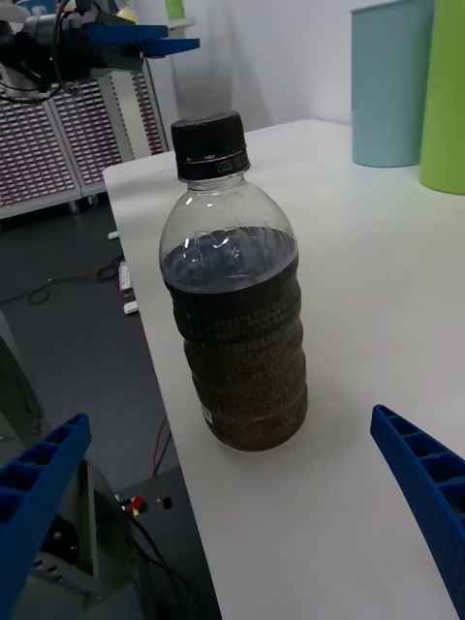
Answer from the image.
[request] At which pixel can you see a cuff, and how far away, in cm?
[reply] This photo doesn't show any cuff.
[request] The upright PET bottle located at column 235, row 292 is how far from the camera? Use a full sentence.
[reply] The upright PET bottle located at column 235, row 292 appears at a camera distance of 16.4 cm.
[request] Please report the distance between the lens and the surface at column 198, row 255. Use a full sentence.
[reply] The camera is separated from the surface at column 198, row 255 by 16.3 cm.
